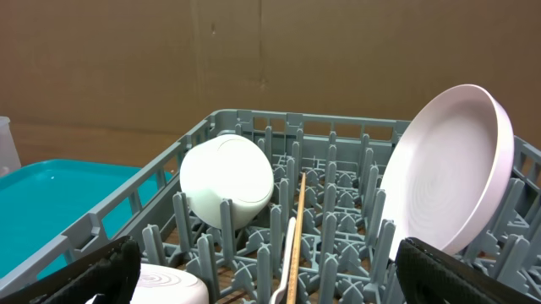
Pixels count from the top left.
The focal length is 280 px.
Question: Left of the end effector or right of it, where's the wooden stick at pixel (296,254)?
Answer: Right.

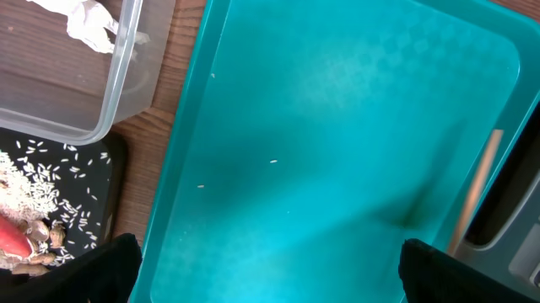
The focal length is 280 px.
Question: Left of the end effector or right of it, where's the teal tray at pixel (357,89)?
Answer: Right.

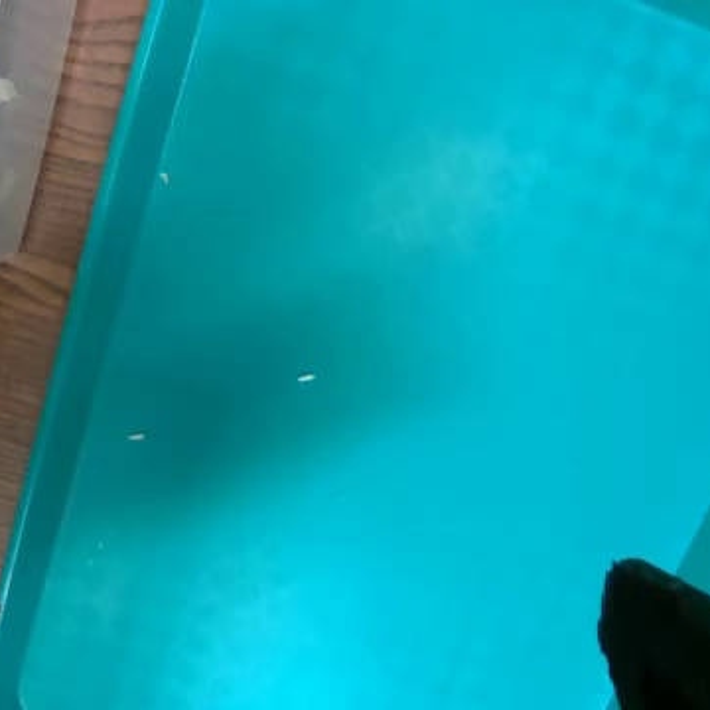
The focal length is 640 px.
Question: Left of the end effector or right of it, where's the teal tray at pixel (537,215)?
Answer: Right.

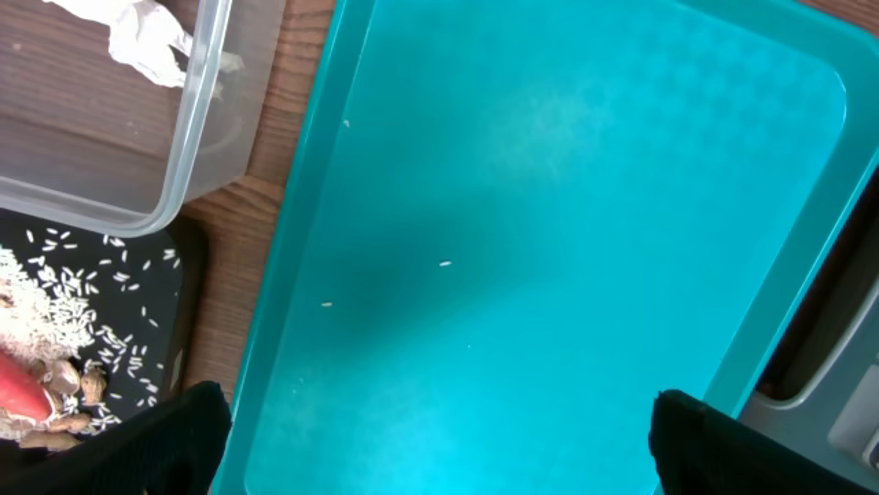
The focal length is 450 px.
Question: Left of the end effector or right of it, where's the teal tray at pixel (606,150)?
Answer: Right.

